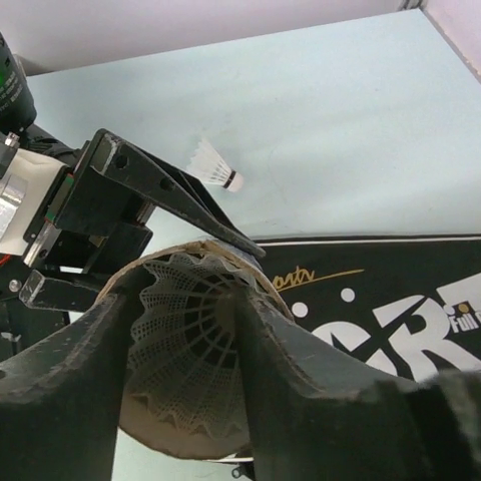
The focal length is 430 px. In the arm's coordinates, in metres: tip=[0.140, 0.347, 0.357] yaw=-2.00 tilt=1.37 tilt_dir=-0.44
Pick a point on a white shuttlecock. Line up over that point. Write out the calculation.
White shuttlecock: at (208, 167)
Where the gripper would land: (179, 304)
Gap right in the image ~ 0.043 m
Gap up in the image ~ 0.299 m
Image right, in the arm's axes = (cos(yaw), sin(yaw)) = (cos(-2.00), sin(-2.00)) = (-0.416, -0.909)
Image up, in the arm's axes = (-sin(yaw), cos(yaw)) = (0.909, -0.416)
Move = gap right * image right + gap up * image up = 0.043 * (-0.416, -0.909) + 0.299 * (0.909, -0.416) = (0.254, -0.163) m
New position = tip + move = (0.140, 0.347) + (0.254, -0.163) = (0.394, 0.184) m
Length of the move = sqrt(0.254**2 + (-0.163)**2) = 0.302 m
Lined up before the move (within 0.02 m)? 0.302 >= 0.02, so no
